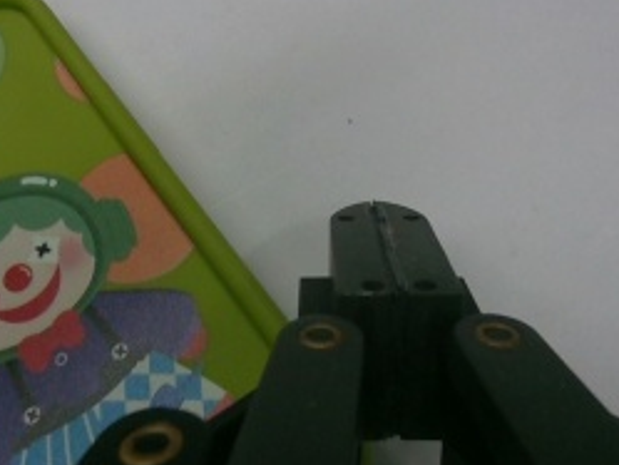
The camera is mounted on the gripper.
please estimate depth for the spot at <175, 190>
Roughly 12.2cm from the viewpoint.
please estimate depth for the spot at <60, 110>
Roughly 13.2cm from the viewpoint.
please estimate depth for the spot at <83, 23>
Roughly 15.7cm from the viewpoint.
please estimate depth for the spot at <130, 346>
Roughly 11.0cm from the viewpoint.
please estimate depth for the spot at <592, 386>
Roughly 10.9cm from the viewpoint.
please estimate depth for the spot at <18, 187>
Roughly 12.5cm from the viewpoint.
